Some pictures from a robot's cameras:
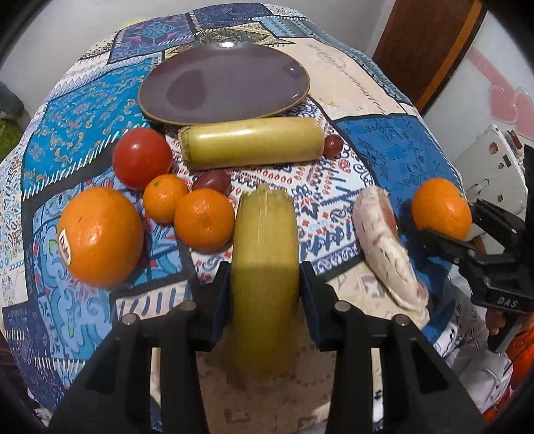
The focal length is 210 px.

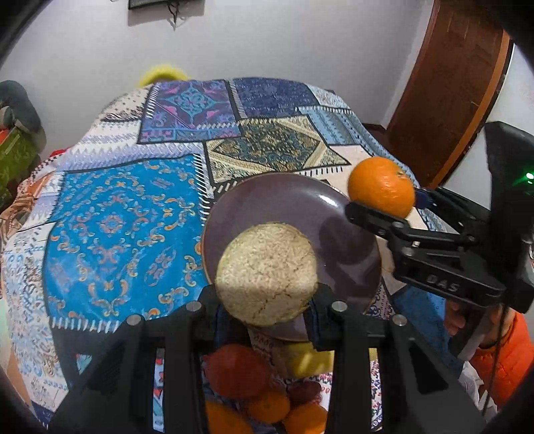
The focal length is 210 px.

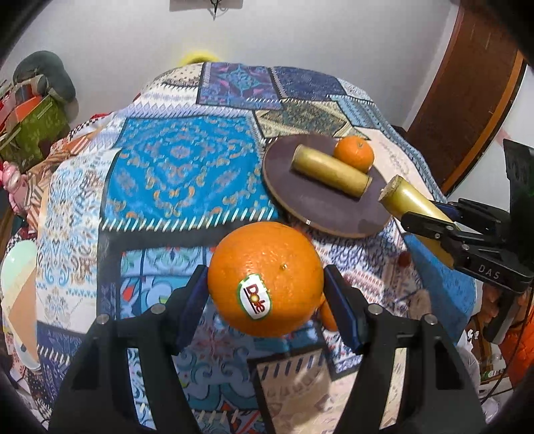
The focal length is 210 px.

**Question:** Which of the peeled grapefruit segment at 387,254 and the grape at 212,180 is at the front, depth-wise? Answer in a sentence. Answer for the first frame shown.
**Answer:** The peeled grapefruit segment is in front.

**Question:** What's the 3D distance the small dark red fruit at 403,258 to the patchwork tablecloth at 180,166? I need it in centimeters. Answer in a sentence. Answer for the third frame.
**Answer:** They're about 31.8 centimetres apart.

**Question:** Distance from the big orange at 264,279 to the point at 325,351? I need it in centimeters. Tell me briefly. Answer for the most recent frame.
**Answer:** Somewhere around 12.4 centimetres.

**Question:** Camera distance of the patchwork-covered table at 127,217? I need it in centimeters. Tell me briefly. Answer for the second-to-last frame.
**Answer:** About 20.3 centimetres from the camera.

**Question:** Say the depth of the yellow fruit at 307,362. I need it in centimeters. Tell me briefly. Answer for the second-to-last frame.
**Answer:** Depth: 12.6 centimetres.

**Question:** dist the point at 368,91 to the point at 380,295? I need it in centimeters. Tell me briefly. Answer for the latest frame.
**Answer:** ~180.9 centimetres

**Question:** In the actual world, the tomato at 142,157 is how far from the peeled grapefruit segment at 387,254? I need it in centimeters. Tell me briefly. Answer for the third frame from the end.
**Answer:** Approximately 17.4 centimetres.

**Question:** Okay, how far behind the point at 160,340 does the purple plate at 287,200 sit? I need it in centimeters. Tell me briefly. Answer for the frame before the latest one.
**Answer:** Around 18.4 centimetres, I think.

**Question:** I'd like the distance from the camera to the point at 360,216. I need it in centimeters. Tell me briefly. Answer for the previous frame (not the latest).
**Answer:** 14.1 centimetres from the camera.

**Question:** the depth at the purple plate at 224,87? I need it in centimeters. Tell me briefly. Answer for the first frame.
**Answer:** 19.4 centimetres or so.

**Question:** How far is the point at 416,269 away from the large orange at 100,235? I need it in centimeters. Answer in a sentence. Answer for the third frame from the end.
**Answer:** The distance is about 22.6 centimetres.

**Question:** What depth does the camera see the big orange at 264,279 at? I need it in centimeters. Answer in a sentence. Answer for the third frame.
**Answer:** I'd say 8.9 centimetres.

